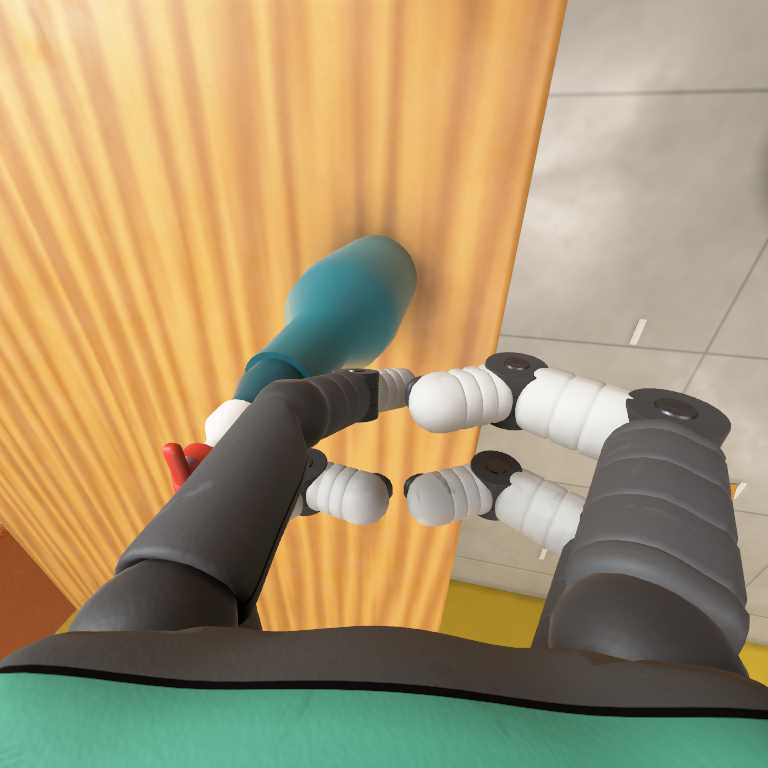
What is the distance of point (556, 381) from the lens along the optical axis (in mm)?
82

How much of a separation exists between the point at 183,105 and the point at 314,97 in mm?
113

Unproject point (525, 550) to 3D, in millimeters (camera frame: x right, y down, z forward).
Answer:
(663, 780, 1598)

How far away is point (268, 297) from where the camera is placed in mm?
349

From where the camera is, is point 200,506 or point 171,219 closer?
point 200,506

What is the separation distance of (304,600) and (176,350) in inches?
21.11

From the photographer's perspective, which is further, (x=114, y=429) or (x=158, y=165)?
(x=114, y=429)

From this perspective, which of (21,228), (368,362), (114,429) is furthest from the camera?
(114,429)

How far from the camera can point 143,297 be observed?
0.381 meters

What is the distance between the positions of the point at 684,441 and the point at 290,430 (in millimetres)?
73

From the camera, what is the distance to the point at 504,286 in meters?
0.298

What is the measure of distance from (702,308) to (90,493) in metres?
1.517

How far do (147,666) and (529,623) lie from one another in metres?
2.112

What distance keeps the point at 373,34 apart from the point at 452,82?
0.204ft

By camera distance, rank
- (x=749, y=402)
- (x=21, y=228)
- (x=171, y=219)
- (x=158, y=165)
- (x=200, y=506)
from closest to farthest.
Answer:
(x=200, y=506), (x=158, y=165), (x=171, y=219), (x=21, y=228), (x=749, y=402)

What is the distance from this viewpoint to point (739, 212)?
2.724 feet

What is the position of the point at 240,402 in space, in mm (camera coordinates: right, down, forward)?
(-52, 7, 123)

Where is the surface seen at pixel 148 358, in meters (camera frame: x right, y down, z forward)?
(-0.294, -0.032, 0.426)

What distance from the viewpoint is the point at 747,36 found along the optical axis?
2.264ft

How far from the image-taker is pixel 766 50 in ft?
2.278

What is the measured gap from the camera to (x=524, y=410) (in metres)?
0.085

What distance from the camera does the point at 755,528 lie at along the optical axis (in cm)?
127.8
